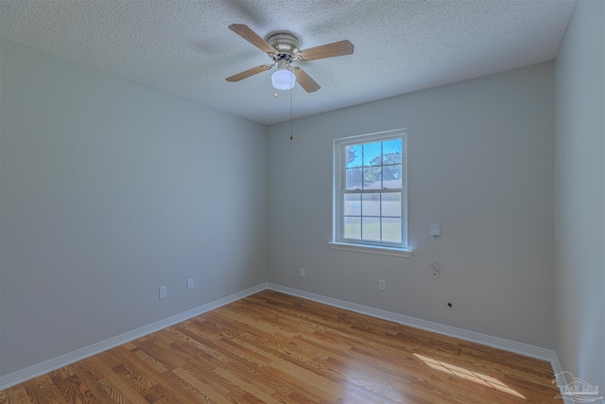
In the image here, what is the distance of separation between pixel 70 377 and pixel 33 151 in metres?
1.74

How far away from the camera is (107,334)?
2.51 m

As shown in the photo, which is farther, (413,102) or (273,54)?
(413,102)

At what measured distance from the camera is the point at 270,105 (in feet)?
11.0

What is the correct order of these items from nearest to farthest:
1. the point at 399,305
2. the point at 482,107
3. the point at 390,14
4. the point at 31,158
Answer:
the point at 390,14
the point at 31,158
the point at 482,107
the point at 399,305

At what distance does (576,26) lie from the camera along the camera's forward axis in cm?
165

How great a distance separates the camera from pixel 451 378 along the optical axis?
6.69ft

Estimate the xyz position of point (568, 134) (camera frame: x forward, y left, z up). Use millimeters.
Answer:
(1849, -1782, 450)

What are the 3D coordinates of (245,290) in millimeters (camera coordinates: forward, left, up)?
(3887, 805, -1251)

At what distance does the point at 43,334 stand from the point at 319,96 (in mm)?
3244

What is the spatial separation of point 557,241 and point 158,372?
129 inches

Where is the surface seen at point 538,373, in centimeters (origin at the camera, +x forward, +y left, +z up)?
(211, -180, -131)

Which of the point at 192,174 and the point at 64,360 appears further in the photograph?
the point at 192,174

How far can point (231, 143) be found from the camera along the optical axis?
3.69 metres

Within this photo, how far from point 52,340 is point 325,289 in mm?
2697

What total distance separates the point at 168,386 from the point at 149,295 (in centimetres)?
111

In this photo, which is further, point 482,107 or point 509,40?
point 482,107

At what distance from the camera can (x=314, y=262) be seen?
12.2 feet

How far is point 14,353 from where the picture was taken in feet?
6.61

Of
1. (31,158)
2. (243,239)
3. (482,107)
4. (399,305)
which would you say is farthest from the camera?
(243,239)

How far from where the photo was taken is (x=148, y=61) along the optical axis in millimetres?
2324

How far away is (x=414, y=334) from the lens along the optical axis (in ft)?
9.00

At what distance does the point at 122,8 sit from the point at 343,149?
8.36 feet
